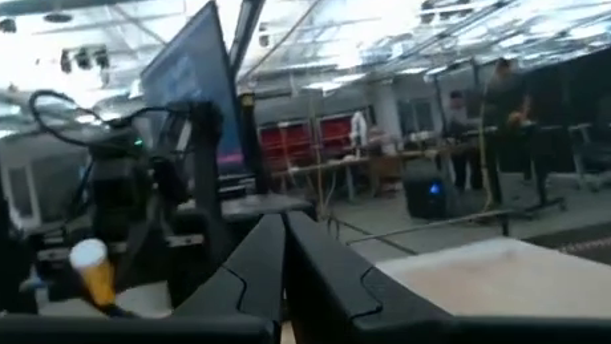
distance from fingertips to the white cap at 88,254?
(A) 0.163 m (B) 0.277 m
(B)
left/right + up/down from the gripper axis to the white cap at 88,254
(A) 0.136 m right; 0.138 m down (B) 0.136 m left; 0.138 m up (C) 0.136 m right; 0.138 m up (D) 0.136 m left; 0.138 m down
(D)
